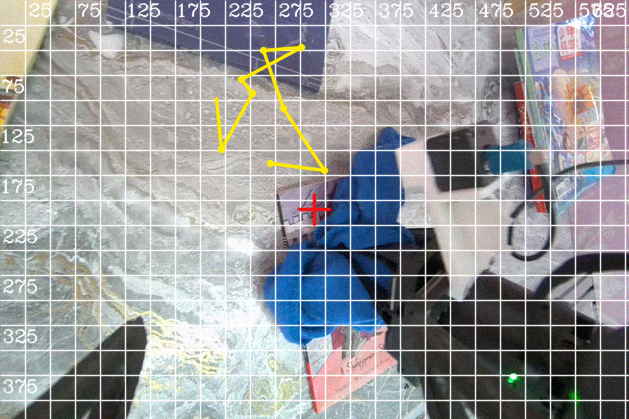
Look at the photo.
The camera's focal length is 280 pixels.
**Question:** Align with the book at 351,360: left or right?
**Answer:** right

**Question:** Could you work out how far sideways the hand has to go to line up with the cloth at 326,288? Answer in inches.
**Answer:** 1.5 to the right

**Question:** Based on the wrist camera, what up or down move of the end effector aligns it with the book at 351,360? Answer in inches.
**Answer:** 7.7 down

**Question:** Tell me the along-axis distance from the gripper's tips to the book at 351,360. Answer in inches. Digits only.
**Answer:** 4.3

